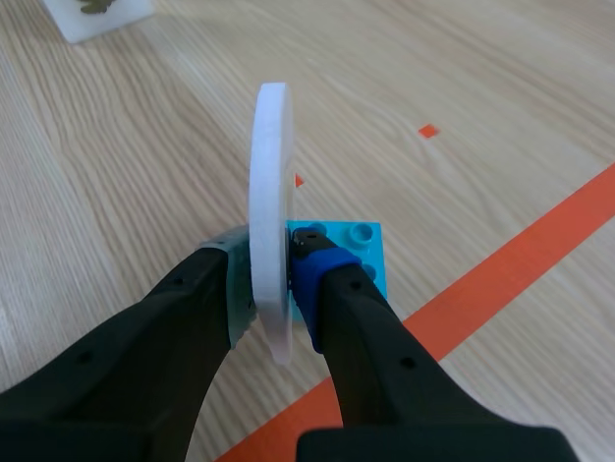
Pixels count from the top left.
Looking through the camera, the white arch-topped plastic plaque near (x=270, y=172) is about 0.088 metres away.
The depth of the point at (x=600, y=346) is 0.149 metres.
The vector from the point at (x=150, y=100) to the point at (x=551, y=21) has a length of 0.288 metres.
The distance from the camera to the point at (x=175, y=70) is 0.244 metres.
